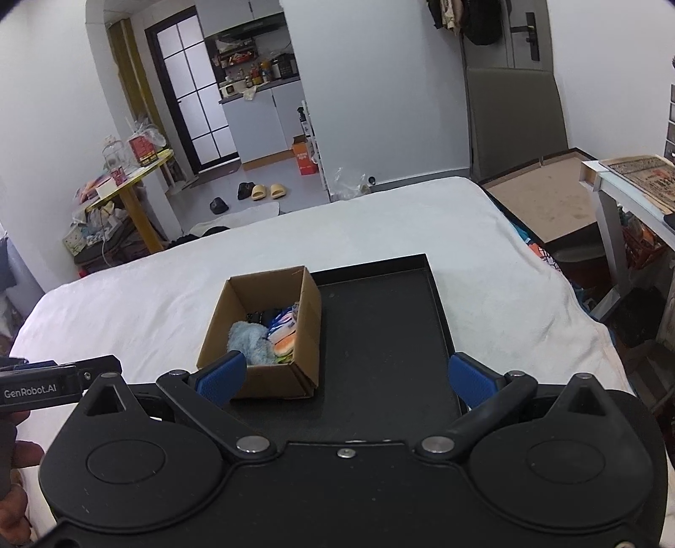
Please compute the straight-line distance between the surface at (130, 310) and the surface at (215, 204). Approx. 168.0cm
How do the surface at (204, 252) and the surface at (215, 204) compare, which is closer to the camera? The surface at (204, 252)
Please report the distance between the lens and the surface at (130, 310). Approx. 74.0cm
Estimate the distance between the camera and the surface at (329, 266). Approx. 70.1cm
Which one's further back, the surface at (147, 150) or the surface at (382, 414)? The surface at (147, 150)
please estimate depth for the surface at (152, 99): Approx. 256.7cm
